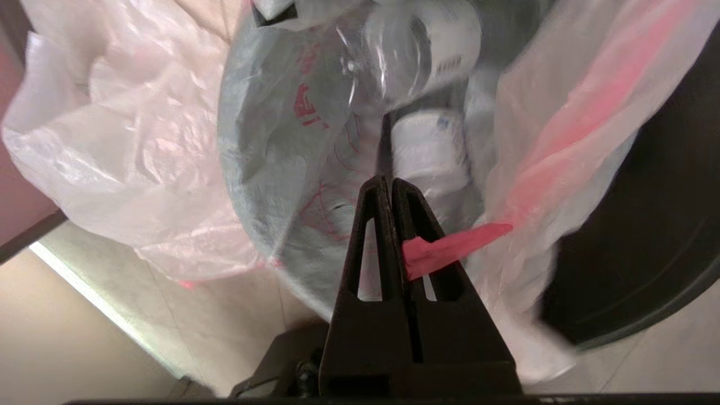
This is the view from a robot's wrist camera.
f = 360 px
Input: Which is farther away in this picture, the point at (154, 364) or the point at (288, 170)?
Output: the point at (154, 364)
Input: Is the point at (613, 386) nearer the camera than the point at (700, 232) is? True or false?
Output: false
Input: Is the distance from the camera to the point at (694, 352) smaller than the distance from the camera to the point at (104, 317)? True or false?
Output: true
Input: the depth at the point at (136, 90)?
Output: 0.425 metres
